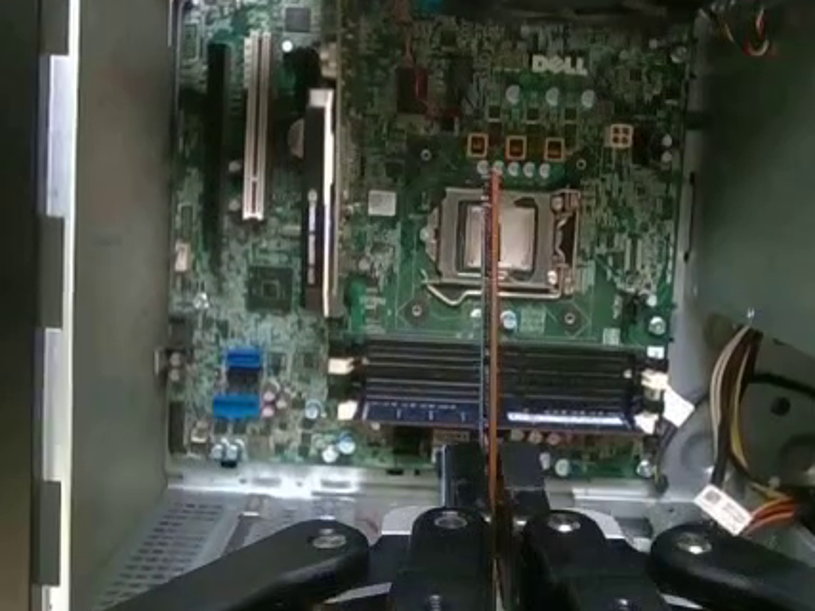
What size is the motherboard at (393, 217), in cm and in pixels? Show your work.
Real span ≈ 24.3 cm
Edges: (174, 208), (676, 230)
Span in the image = sqrt((676 - 174)^2 + (230 - 208)^2) = 502 px
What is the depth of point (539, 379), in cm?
36.6
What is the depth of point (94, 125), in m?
0.281
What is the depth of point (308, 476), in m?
0.386
